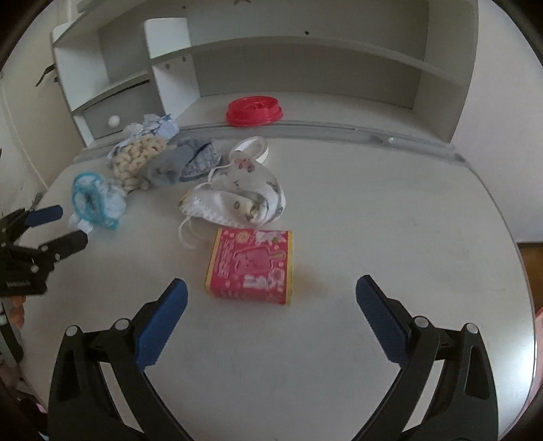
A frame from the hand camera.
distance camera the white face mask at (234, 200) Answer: 5.8 inches.
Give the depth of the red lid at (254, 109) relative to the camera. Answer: 9.8 inches.
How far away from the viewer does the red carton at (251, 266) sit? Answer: 4.7 inches.
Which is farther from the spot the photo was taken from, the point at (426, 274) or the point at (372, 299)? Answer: The point at (426, 274).
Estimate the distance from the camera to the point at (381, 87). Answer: 12.6 inches.
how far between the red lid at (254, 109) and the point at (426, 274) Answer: 10.5 inches.
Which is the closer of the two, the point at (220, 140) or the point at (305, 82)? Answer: The point at (220, 140).
